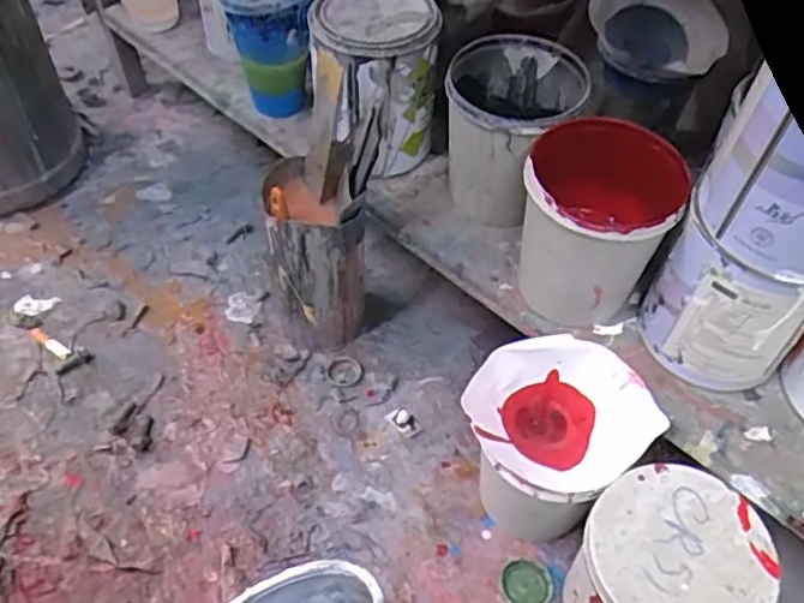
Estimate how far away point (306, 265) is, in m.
0.612
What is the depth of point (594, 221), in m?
0.495
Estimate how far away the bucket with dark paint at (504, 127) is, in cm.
61.2
